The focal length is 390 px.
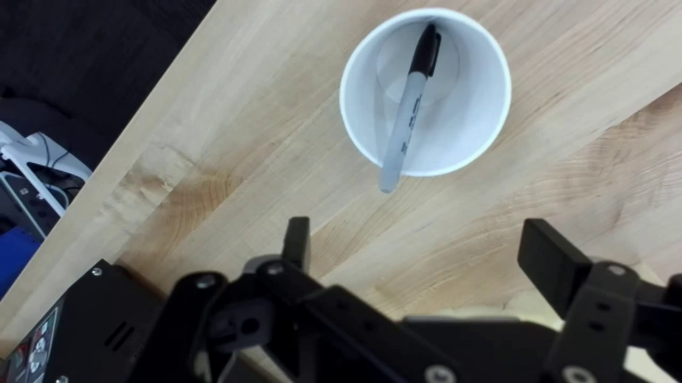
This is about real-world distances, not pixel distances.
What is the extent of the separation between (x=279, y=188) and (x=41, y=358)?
258 millimetres

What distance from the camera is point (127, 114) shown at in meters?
1.316

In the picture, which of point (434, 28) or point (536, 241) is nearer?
point (536, 241)

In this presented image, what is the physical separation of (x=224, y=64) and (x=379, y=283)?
0.842 feet

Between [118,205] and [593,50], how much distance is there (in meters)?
0.446

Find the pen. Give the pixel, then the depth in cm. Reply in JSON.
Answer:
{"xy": [409, 112], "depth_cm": 23.2}

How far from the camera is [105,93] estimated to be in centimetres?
129.4

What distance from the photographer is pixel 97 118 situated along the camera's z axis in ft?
4.398

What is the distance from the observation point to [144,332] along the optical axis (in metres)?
0.407

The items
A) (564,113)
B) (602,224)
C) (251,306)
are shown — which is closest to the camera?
(251,306)

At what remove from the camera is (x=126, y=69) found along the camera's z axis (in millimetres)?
1247

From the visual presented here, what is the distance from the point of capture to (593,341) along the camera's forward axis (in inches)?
3.11

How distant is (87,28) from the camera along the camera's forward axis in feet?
3.949

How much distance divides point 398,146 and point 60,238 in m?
0.417

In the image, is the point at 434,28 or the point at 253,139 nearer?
the point at 434,28

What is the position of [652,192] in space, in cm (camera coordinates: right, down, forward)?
(25.5, -0.1, 32.2)

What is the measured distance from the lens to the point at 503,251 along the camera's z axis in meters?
0.368

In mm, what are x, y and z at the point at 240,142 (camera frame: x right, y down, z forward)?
(-93, -46, 353)
